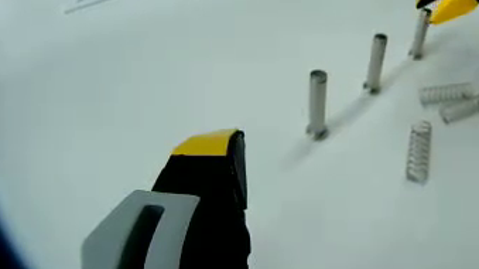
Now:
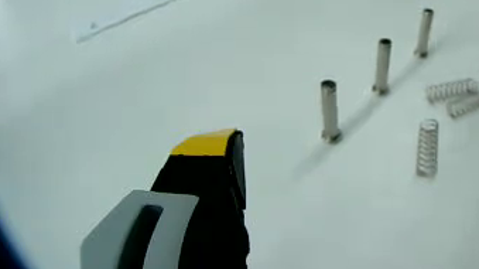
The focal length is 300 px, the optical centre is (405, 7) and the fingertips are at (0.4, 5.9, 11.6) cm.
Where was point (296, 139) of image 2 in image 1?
[281, 131]
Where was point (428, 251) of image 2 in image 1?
[417, 259]
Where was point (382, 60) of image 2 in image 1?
[375, 56]
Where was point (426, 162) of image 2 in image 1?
[416, 165]
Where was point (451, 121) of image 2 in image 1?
[444, 125]
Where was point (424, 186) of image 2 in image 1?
[415, 189]
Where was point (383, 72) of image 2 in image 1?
[376, 70]
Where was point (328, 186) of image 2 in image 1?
[312, 183]
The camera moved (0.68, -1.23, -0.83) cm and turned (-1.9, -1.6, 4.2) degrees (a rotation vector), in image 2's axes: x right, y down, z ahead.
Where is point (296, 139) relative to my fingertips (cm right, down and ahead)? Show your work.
Match in image 1: (281, 131)
Lens distortion: significant, but it mostly cancels in the depth
Without the rotation = (281, 131) rotated by (1.9, 1.6, -4.2) degrees = (301, 126)
Parallax in y = 126 - 139 = -13 px
Pixels from centre = 126 - 7 = 119 px
Depth = (focal length · move down - pixels from centre · move ahead) / parallax = (300 · (-1.23) - 119 · (-0.83)) / (-13) = (-369 - (-98.77)) / (-13) = -270.23 / (-13) = 20.8 cm
Right of the camera ≈ -8.6 cm
Down from the camera ≈ 10.4 cm
Offset = (right, down, depth) - fingertips = (-8.6, 10.4, 20.8) - (0.4, 5.9, 11.6) = (-9.0, 4.5, 9.2) cm
Would the fingertips close on that exact spot? no
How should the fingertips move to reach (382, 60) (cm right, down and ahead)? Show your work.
Match in image 1: (375, 56)
Lens distortion: too large to triangulate
Estimated depth ≈ 26.4 cm
Right of the camera = (x - centre x) · depth / focal length = (382 - 405) · 26.4 / 300 = -2.0 cm
Down from the camera = (y - centre y) · depth / focal length = (60 - 7) · 26.4 / 300 = 4.7 cm
Offset = (right, down, depth) - fingertips = (-2.0, 4.7, 26.4) - (0.4, 5.9, 11.6) = (-2.4, -1.2, 14.8) cm
Would the fingertips close on that exact spot? no
